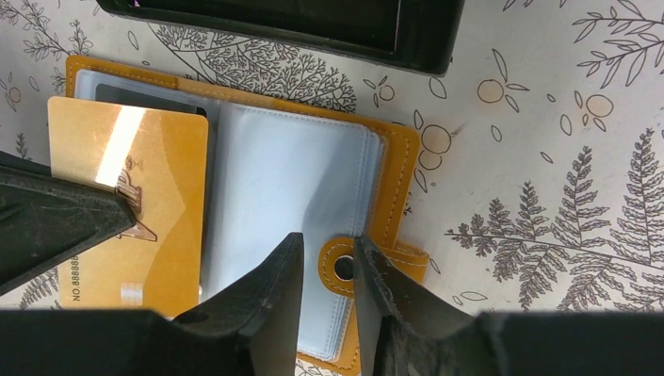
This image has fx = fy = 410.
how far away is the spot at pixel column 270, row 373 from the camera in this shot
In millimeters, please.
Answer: 76
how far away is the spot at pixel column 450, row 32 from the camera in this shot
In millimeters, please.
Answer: 103
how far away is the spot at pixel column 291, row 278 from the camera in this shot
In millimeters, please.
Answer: 108
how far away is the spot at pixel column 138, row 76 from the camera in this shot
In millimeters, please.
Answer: 171
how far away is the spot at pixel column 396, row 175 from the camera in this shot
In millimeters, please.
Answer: 148
